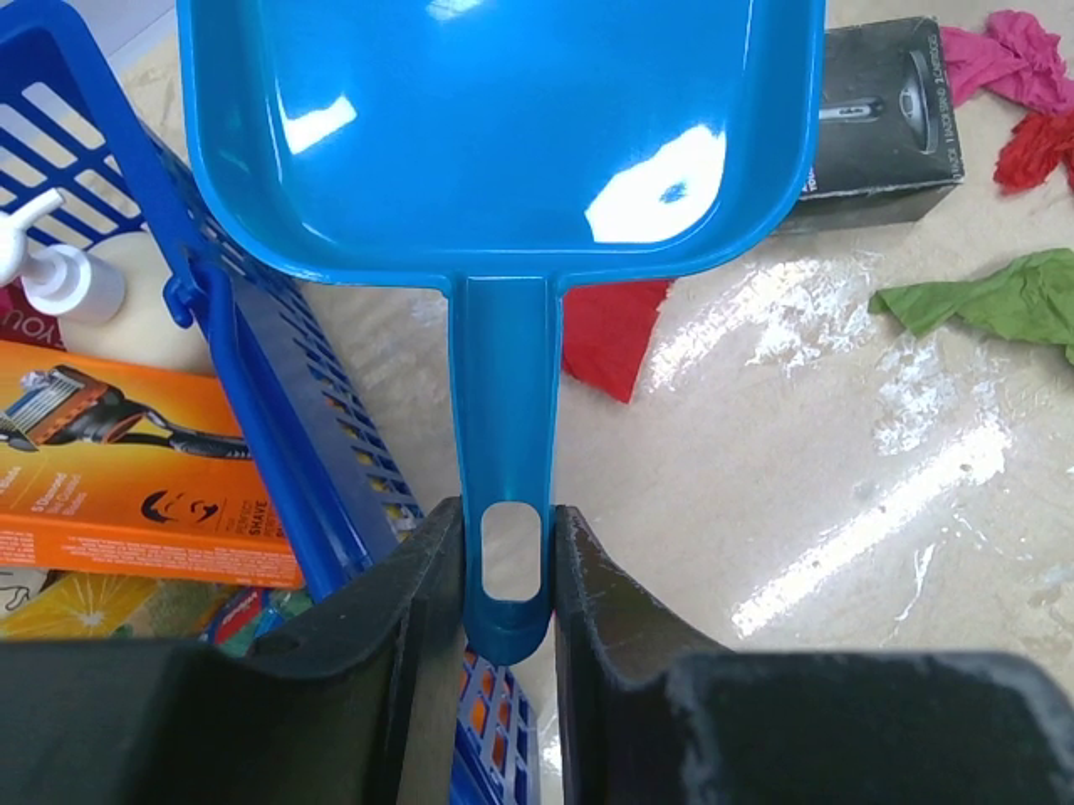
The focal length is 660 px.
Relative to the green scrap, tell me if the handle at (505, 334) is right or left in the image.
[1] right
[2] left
[2] left
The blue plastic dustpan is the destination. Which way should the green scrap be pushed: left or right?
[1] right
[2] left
[2] left
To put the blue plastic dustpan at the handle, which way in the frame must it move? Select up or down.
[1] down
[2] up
[1] down
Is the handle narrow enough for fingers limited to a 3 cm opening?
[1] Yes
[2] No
[1] Yes
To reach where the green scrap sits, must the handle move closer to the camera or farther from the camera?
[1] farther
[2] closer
[1] farther
